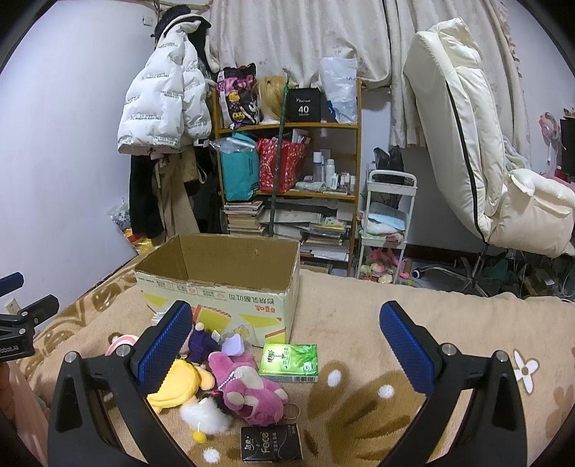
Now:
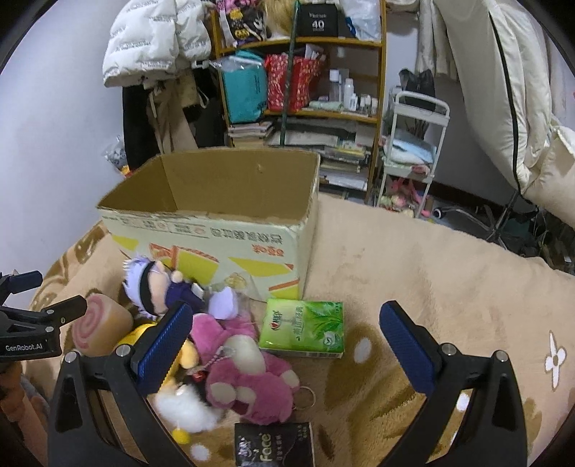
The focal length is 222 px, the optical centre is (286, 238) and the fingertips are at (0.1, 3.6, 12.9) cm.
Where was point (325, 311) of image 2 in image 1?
[304, 350]
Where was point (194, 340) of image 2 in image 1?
[212, 369]
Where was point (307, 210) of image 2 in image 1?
[289, 284]
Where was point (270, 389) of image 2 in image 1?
[267, 398]
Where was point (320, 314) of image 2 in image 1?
[301, 352]
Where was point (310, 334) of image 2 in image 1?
[294, 364]
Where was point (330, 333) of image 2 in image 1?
[308, 363]
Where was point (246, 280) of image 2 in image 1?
[249, 330]
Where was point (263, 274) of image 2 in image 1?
[262, 325]
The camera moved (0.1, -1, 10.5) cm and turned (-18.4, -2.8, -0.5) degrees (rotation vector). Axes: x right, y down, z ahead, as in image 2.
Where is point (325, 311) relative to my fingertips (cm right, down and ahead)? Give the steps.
In image 1: (304, 350)
Lens distortion: too large to triangulate
Depth by eye ≈ 19.5 cm
Right of the camera ≈ 3.6 cm
Down from the camera ≈ 6.7 cm
Offset = (right, down, depth) − fingertips = (3.6, 6.7, 19.5) − (0.1, 3.6, 12.9) = (3.5, 3.1, 6.6) cm
Would the fingertips close on that exact spot? no
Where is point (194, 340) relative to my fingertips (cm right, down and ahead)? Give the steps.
In image 1: (212, 369)
Lens distortion: too large to triangulate
Depth by eye ≈ 17.6 cm
Right of the camera ≈ -8.4 cm
Down from the camera ≈ 9.4 cm
Offset = (right, down, depth) − fingertips = (-8.4, 9.4, 17.6) − (0.1, 3.6, 12.9) = (-8.5, 5.8, 4.7) cm
Would the fingertips close on that exact spot? no
